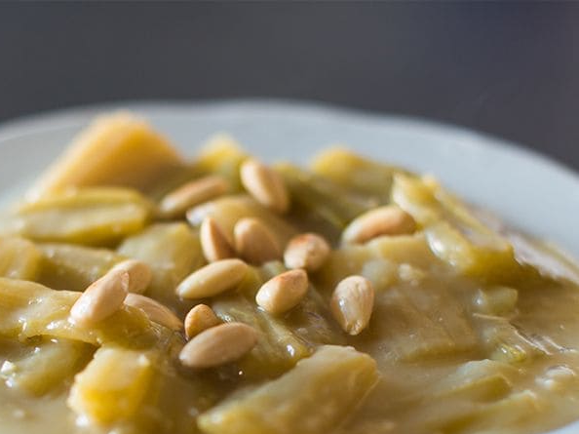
Q1. Is the surface at (x=500, y=160) at a shallower depth than the whole almond at (x=218, y=345)? Reply YES or NO.
A1. NO.

Q2. I'm wondering how far the yellow vegetable chunk at (x=41, y=314) is from the whole almond at (x=218, y=345).
A2. 5.1 centimetres.

Q3. Where along the depth axis is the surface at (x=154, y=212), counting from the camera?
A3. 51.0 centimetres.

